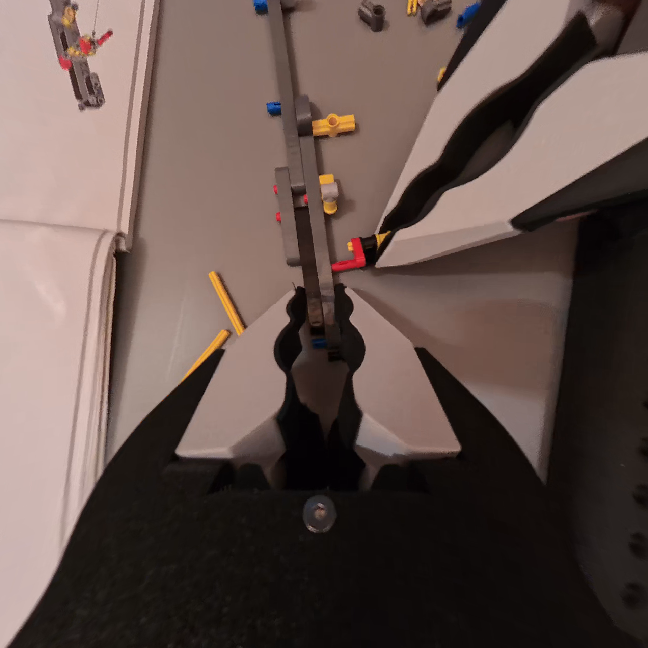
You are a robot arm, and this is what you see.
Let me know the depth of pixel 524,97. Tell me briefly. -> About 0.089 metres from the camera.
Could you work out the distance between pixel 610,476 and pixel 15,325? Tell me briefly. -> Roughly 0.302 metres in a straight line.
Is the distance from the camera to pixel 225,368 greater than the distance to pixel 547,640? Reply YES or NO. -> YES
